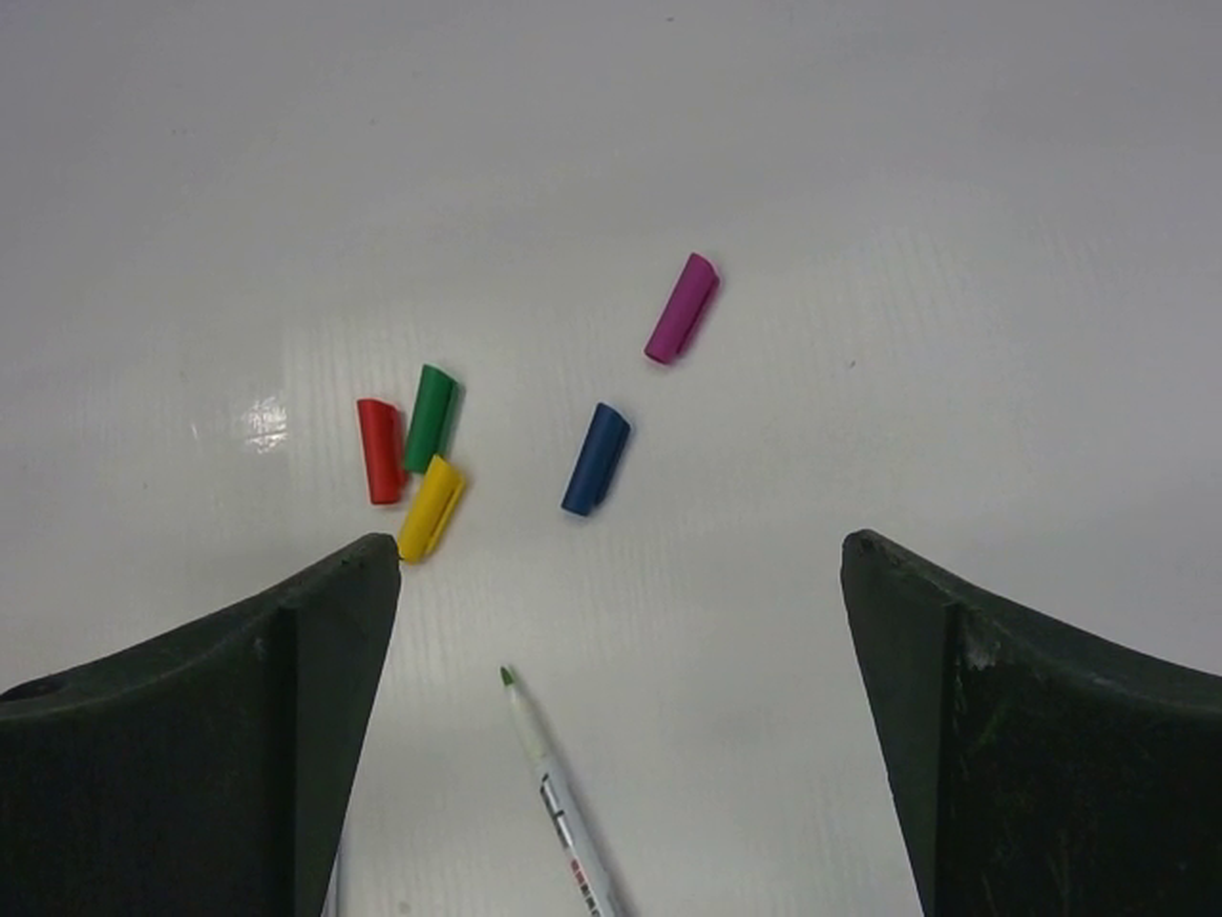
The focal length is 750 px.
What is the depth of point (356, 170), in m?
0.320
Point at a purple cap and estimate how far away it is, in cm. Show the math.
Pixel: (697, 281)
Endpoints: (659, 360), (708, 263)
Apparent span = √((708 - 659)² + (360 - 263)²) = 109 px
True span ≈ 4.1 cm
Depth = focal length · true span / apparent span = 750 · 4.1 / 109 = 28.2 cm
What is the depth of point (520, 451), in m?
0.290
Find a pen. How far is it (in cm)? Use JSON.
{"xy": [592, 877], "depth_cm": 25.4}
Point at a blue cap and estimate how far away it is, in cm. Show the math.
Pixel: (604, 444)
Endpoints: (578, 515), (616, 411)
Apparent span = √((616 - 578)² + (515 - 411)²) = 111 px
True span ≈ 4.1 cm
Depth = focal length · true span / apparent span = 750 · 4.1 / 111 = 27.7 cm
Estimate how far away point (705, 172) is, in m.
0.295
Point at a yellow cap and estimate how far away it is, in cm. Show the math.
Pixel: (443, 482)
Endpoints: (405, 560), (451, 466)
Apparent span = √((451 - 405)² + (560 - 466)²) = 105 px
True span ≈ 3.9 cm
Depth = focal length · true span / apparent span = 750 · 3.9 / 105 = 27.9 cm
